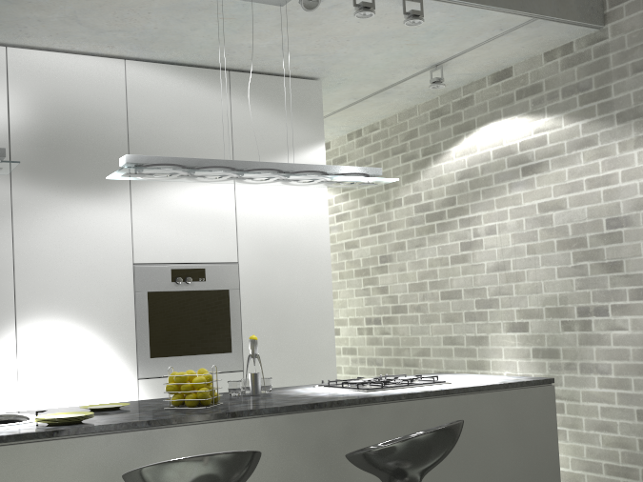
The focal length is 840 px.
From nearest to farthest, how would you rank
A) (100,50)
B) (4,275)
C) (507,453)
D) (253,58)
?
(507,453) → (4,275) → (100,50) → (253,58)

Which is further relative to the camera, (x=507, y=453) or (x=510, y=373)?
(x=510, y=373)

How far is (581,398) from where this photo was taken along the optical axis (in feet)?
17.4

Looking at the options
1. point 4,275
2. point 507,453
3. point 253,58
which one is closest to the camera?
point 507,453

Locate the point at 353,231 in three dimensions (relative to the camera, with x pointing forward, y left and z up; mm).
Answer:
(7607, -289, 79)

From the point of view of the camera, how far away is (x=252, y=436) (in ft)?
10.9

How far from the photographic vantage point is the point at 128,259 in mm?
5089

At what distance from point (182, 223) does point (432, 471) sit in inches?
93.0

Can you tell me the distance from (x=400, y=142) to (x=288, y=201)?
1664 millimetres

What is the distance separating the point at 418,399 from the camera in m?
3.75

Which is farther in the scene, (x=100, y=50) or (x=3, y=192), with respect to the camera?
(x=100, y=50)

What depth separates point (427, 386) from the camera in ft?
13.2

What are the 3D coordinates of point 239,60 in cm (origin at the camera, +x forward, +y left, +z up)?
(544, 52, 115)

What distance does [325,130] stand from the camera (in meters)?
7.57

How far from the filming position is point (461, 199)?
20.8 ft

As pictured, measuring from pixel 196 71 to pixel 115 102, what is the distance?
0.59 meters

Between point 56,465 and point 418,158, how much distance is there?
446 cm

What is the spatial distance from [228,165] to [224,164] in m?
0.02

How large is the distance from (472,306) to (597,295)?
1.17m

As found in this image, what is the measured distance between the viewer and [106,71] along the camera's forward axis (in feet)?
16.9

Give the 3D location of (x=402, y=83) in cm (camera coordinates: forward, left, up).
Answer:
(619, -58, 114)

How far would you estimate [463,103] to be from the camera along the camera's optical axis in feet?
20.7

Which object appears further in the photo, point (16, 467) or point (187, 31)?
point (187, 31)
